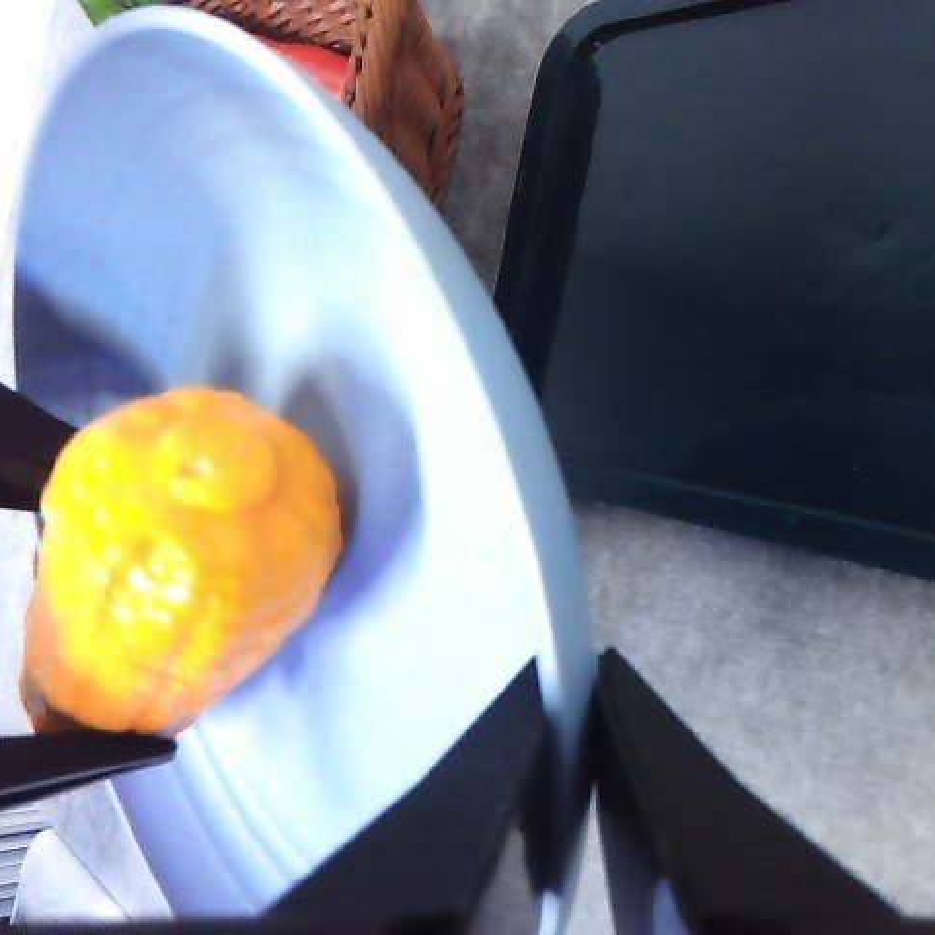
Operator: How far does the flat black rectangular tray at (869, 275) lie from the point of view of this shot?
Robot: That's 23.3 cm.
Operator: What's the physical length of the corn at (176, 556)?
Robot: 6.9 cm, roughly.
Operator: Can you tell how far the light-blue plate at (228, 236) is from the camera?
Robot: It's 16.1 cm away.
Operator: The flat black rectangular tray at (869, 275) from the corn at (176, 556), distance?
Robot: Best guess: 18.2 cm.
Operator: What's the depth to the corn at (176, 556)?
Robot: I'd estimate 13.7 cm.
